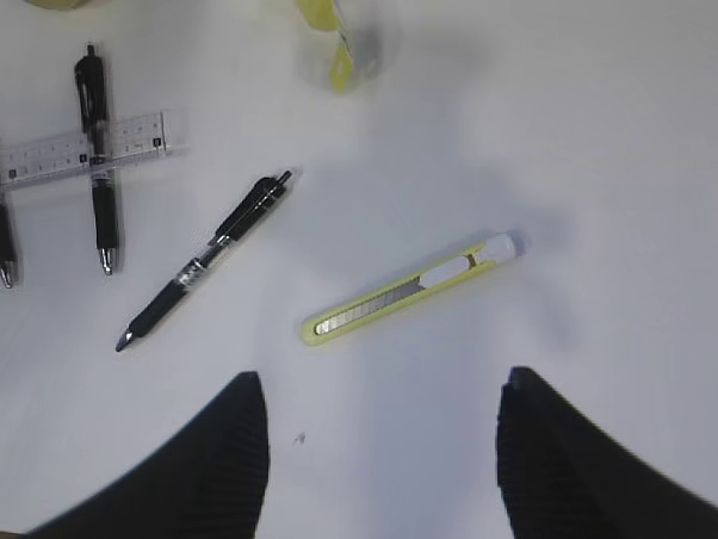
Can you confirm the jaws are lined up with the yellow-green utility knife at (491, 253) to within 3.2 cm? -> no
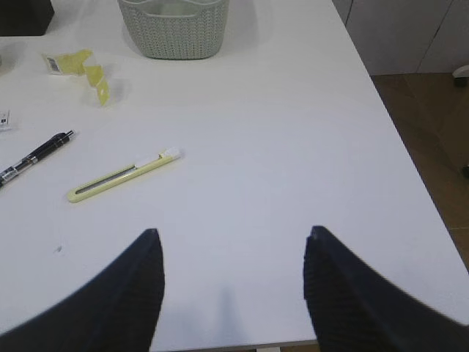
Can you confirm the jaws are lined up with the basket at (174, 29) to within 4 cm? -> no
